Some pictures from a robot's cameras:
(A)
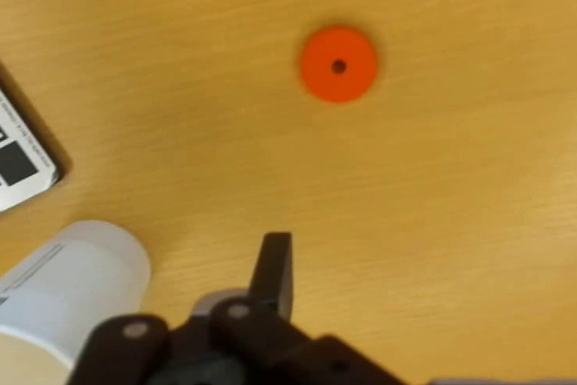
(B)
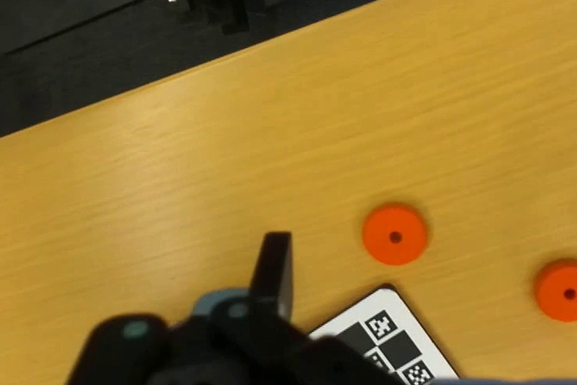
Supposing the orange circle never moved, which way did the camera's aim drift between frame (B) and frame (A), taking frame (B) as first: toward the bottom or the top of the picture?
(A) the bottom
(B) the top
A

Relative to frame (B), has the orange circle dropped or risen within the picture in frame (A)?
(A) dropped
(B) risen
B

